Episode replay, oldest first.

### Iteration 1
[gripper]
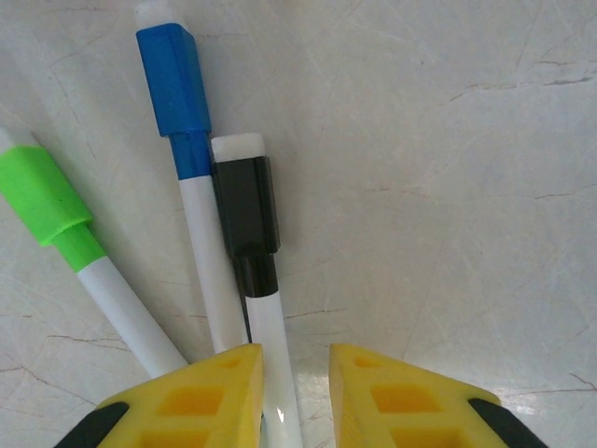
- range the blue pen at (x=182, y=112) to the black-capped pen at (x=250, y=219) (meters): 0.03
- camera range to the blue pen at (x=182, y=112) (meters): 0.09

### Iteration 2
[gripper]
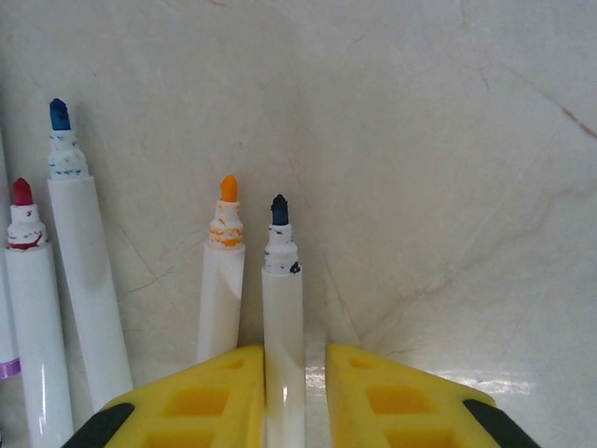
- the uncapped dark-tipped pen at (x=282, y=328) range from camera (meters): 0.08
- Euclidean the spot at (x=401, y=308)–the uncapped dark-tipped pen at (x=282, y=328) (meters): 0.03
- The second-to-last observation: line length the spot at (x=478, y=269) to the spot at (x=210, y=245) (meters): 0.07
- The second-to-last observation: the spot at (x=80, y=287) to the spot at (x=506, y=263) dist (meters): 0.12
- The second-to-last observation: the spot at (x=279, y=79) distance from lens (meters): 0.09
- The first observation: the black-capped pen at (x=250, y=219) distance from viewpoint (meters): 0.09
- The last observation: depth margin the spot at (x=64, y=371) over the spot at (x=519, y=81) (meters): 0.02
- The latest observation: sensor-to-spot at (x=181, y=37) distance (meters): 0.07
